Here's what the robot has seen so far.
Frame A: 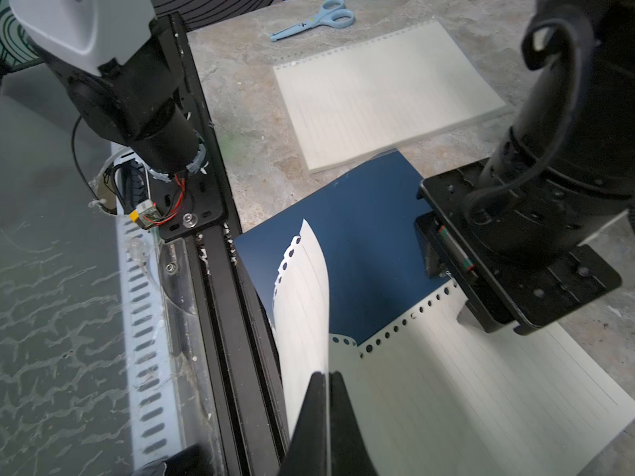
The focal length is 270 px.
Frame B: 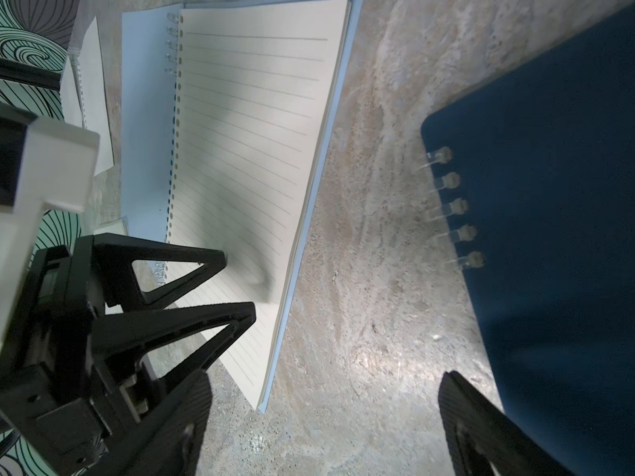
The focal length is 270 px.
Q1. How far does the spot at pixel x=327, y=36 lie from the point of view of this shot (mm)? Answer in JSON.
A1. {"result_mm": 140}

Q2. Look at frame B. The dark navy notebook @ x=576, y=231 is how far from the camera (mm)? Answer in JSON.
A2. {"result_mm": 85}

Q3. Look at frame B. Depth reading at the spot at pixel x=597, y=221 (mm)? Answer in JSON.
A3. {"result_mm": 81}

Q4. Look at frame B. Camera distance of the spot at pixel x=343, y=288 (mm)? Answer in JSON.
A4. {"result_mm": 149}

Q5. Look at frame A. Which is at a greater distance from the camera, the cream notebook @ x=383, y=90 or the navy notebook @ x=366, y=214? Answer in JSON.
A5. {"result": "cream notebook"}

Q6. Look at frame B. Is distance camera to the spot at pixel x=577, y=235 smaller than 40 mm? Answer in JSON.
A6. {"result": false}

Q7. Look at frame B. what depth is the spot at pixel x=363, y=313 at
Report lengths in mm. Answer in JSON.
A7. {"result_mm": 143}

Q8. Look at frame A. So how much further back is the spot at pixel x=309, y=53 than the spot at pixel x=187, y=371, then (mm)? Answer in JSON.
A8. {"result_mm": 163}

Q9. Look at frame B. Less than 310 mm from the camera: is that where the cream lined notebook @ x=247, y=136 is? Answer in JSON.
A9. {"result": true}

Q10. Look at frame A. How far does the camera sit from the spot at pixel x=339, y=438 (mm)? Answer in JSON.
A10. {"result_mm": 67}

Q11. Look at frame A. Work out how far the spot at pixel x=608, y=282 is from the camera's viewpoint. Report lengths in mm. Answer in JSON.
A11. {"result_mm": 151}

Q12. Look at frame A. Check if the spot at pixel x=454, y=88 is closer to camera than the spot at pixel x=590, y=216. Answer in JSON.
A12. {"result": false}

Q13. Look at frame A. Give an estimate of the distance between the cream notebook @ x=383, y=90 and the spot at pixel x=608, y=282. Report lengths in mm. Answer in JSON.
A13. {"result_mm": 307}

